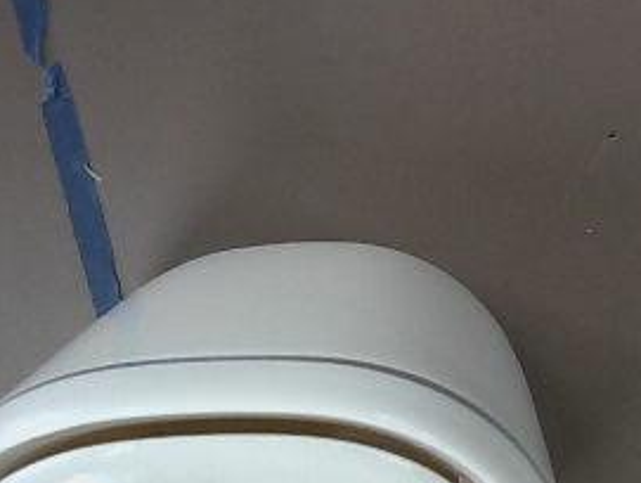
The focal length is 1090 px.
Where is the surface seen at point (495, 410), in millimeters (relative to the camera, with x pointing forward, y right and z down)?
(206, 34, 32)

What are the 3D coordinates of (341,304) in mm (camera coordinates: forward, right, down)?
(238, 5, 14)

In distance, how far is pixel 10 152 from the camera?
1.051 ft

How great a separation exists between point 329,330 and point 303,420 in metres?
0.033

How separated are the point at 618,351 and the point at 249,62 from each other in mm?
134

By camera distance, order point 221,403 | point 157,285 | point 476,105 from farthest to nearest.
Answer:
point 476,105 > point 157,285 > point 221,403

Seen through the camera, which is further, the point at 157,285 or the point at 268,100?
the point at 268,100

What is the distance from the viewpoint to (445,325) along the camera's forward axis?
0.820ft

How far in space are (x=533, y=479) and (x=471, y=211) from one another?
128mm

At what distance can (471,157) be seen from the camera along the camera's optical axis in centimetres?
30.7

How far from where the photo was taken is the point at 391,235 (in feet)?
1.032

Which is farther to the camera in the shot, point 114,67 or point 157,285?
point 114,67

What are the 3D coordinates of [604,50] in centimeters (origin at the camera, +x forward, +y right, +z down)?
(29.6, 7.7, -5.1)

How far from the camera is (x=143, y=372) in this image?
0.634 ft

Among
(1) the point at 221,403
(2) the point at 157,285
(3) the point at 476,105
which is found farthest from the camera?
(3) the point at 476,105

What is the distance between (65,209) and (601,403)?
0.546 feet

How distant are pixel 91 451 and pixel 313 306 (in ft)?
0.211

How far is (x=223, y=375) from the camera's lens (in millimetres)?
189

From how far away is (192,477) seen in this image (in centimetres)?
18.9

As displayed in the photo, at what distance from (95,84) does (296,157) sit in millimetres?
58

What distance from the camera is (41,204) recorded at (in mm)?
323

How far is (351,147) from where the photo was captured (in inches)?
12.21

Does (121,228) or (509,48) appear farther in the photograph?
(121,228)
